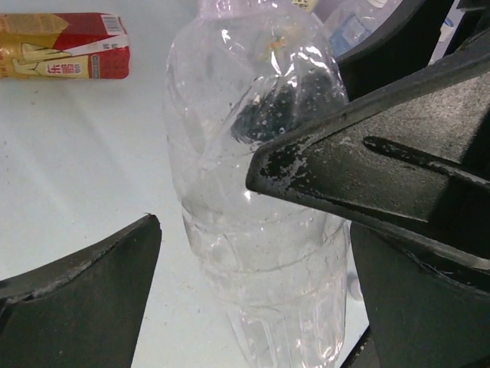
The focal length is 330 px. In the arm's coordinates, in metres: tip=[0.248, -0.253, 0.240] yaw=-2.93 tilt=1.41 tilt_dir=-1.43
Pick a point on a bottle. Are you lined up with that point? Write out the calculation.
Bottle: pixel (60, 45)
Spot straight below the gripper: (252, 223)
Offset right in the picture ≈ -0.149 m
Offset up in the picture ≈ 0.239 m
Picture right, in the arm's axes = (cos(yaw), sin(yaw)) = (cos(-2.93), sin(-2.93)) = (-0.978, -0.210)
Picture up, in the arm's axes = (-sin(yaw), cos(yaw)) = (0.210, -0.978)
Move = offset right · picture right + offset up · picture up = -0.149 · (-0.978, -0.210) + 0.239 · (0.210, -0.978) = (0.196, -0.202) m
New position = tip + move = (0.248, -0.253) + (0.196, -0.202) = (0.444, -0.455) m
Length of the move = √(0.196² + (-0.202)²) = 0.281 m
Lined up (within 0.02 m)? 0.281 ≥ 0.02, so no
